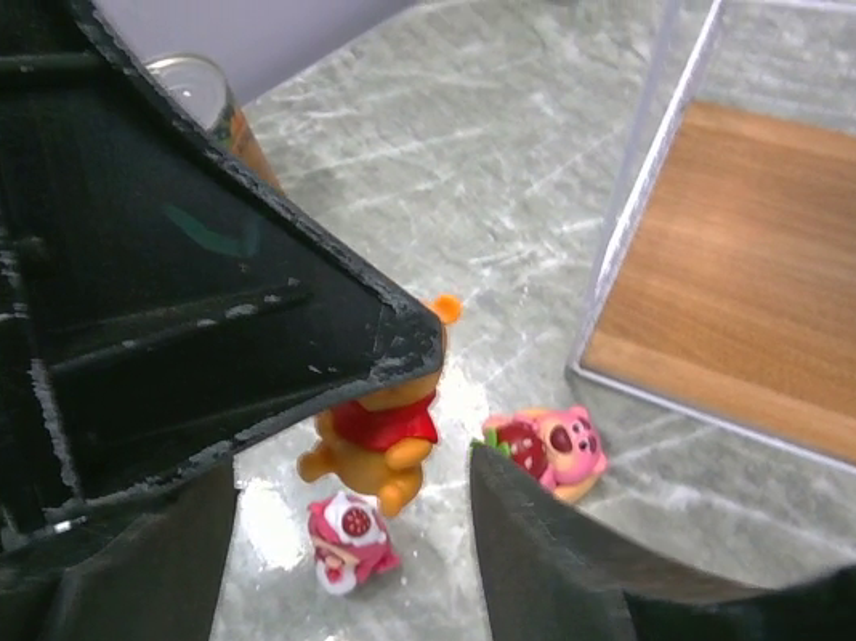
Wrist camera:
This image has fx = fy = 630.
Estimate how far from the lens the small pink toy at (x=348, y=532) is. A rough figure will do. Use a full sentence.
The camera is separated from the small pink toy at (x=348, y=532) by 29 cm.
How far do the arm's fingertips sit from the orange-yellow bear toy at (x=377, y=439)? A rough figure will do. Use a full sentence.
Distance from the claw tips to the orange-yellow bear toy at (x=377, y=439) is estimated at 1 cm.
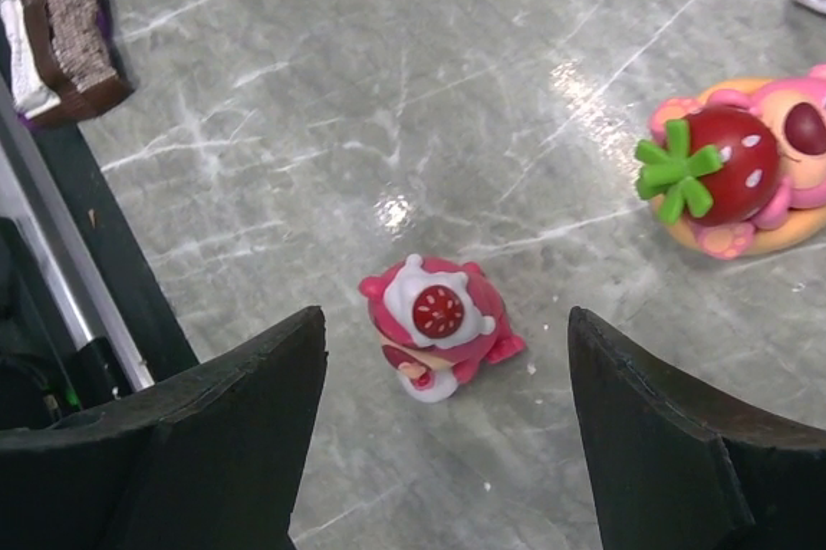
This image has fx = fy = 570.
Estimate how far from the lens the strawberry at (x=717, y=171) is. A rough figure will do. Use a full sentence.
The camera is separated from the strawberry at (x=717, y=171) by 13 cm.
